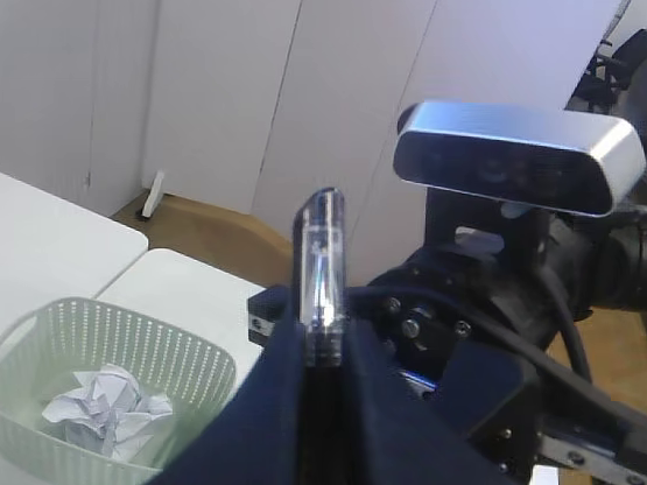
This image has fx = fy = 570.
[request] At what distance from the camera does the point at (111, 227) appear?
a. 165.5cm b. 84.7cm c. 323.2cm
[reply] b
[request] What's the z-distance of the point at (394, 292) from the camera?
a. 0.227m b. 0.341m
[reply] a
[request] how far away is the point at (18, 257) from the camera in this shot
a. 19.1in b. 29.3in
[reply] b
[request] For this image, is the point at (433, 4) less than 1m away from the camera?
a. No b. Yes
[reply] a
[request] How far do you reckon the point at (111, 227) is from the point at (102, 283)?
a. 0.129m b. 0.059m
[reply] a
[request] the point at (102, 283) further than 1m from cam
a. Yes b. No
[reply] b
